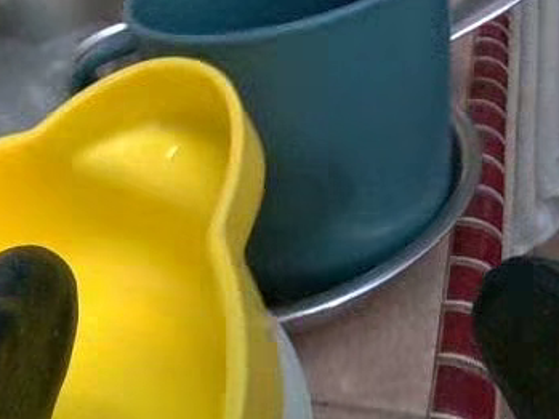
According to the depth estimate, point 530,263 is 94mm from the camera.
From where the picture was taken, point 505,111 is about 289mm away.
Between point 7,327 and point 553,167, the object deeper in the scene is point 553,167.
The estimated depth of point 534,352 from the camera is 88mm.
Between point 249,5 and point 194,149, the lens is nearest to point 194,149.
